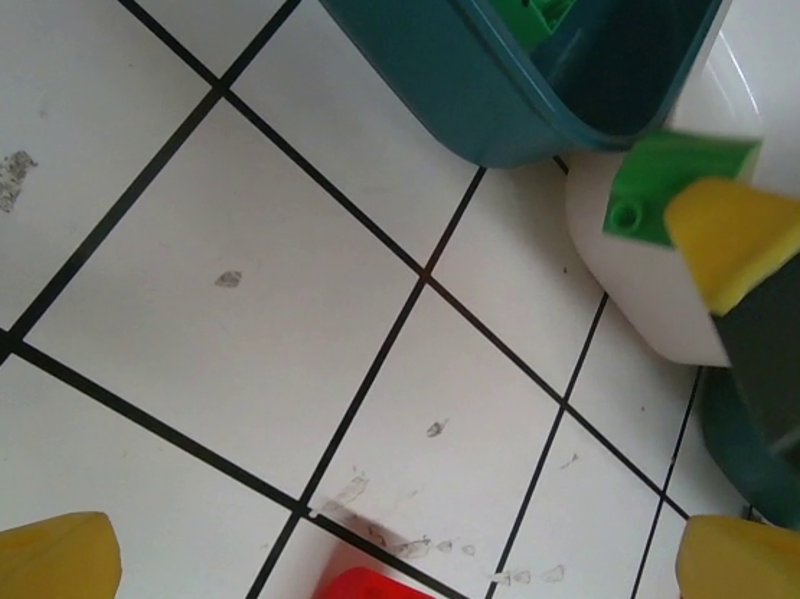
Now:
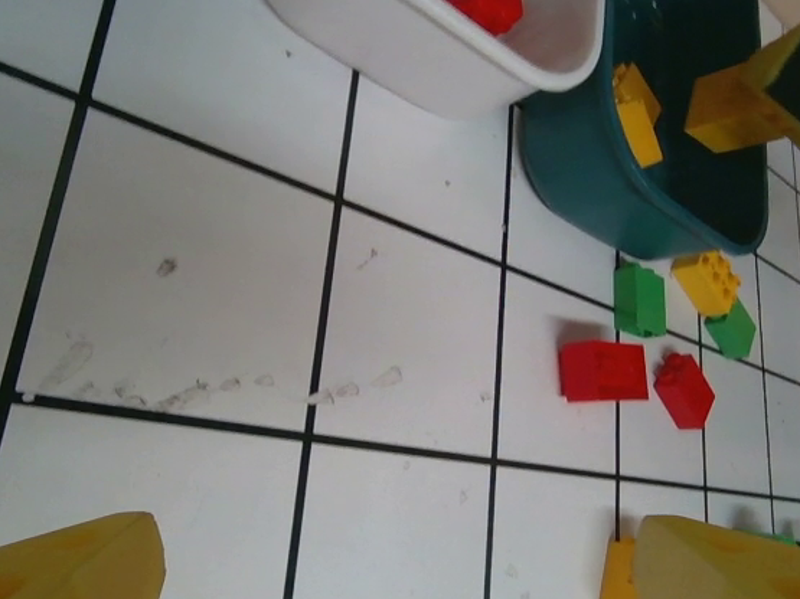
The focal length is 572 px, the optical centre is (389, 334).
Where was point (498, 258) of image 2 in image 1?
[660, 487]
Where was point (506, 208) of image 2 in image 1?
[678, 444]
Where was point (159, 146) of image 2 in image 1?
[460, 326]
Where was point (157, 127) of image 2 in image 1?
[464, 310]
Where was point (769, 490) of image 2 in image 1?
out of view
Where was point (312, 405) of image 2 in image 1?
[494, 582]
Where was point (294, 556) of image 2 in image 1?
out of view
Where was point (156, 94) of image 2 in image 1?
[471, 283]
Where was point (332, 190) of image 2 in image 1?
[562, 395]
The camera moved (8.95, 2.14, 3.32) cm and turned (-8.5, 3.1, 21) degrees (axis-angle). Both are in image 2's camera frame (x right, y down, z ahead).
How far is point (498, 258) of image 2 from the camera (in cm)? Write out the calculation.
Same point in image 1: (660, 487)
Lens distortion: small
Without the rotation = (660, 487) rotated by (8.5, -3.1, -21) degrees = (640, 302)
Parallax in x = 640 - 498 = 142 px
Pixels from centre = 640 - 389 = 251 px
Depth = (focal length × move right - pixels from centre × move ahead) / parallax = (572 × 8.95 - 251 × 3.32) / 142 = (5119.4 - 833.32) / 142 = 4286.08 / 142 = 30.2 cm
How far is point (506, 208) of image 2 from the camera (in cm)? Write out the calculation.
Same point in image 1: (678, 444)
Lens distortion: small
Without the rotation = (678, 444) rotated by (8.5, -3.1, -21) degrees = (644, 257)
Parallax in x = 644 - 506 = 138 px
Pixels from centre = 644 - 389 = 255 px
Depth = (focal length × move right - pixels from centre × move ahead) / parallax = (572 × 8.95 - 255 × 3.32) / 138 = (5119.4 - 846.6) / 138 = 4272.8 / 138 = 31.0 cm
